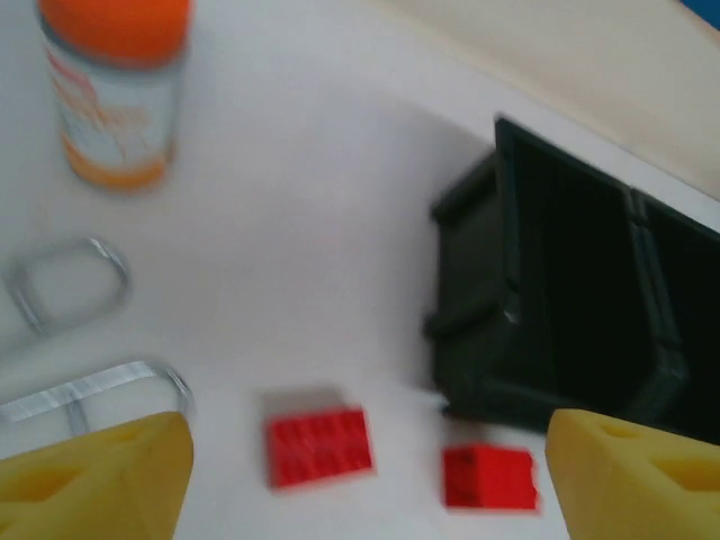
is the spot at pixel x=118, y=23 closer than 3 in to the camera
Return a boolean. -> False
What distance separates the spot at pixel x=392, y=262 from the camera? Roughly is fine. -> Depth: 12 in.
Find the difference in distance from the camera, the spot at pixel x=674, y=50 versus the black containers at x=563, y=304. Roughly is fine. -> The spot at pixel x=674, y=50 sits 5 in further back.
